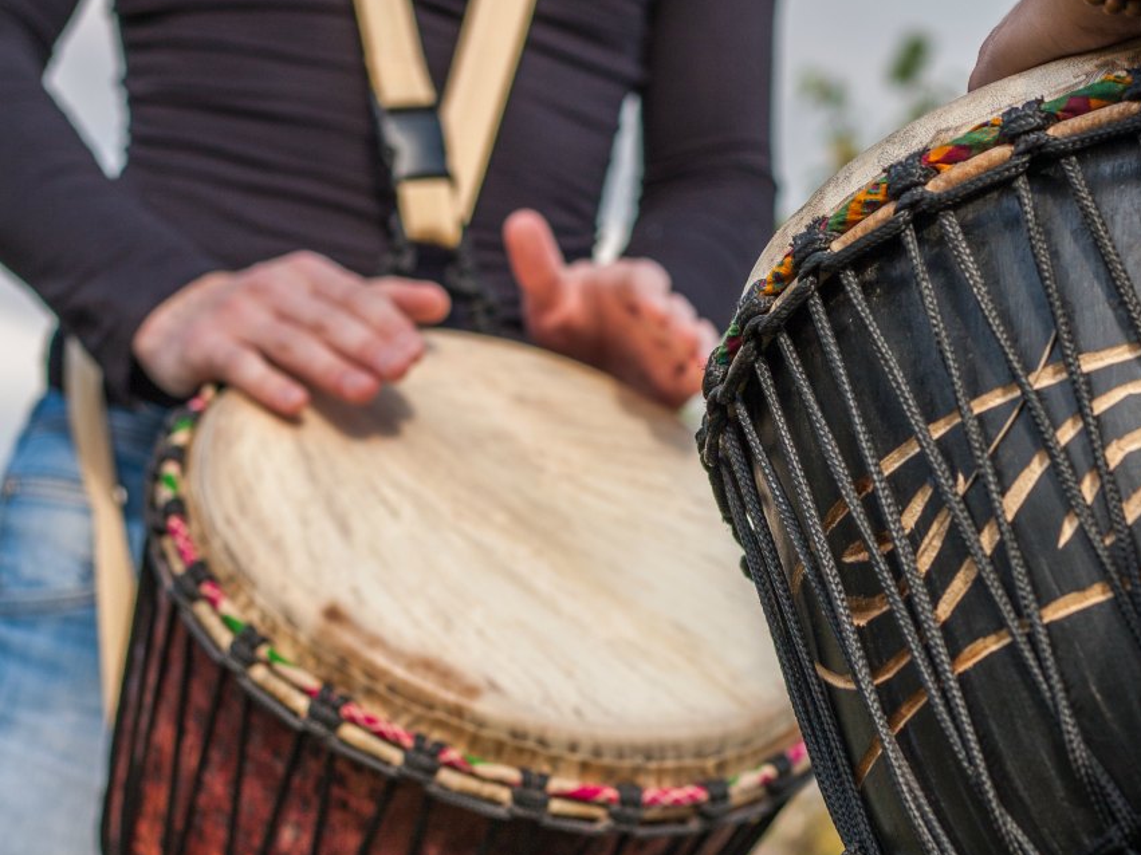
The drum rim at x=405, y=741 is how far from the camera?
968 mm or so.
The drum head at x=496, y=567 is how far from the camera?
1046 mm or so.
The point at x=531, y=505 is how far from the camera?
1103 mm or so.
The point at x=1034, y=743 is how far from the camera?
726 mm or so.
The point at x=1070, y=753 is how far from the camera?
716 mm or so.
The point at x=1018, y=614 is how far from the camera?
725 mm or so.
Any idea how far the drum rim at x=405, y=741 is from the drum head at x=496, y=567?
My estimate is 113 mm.
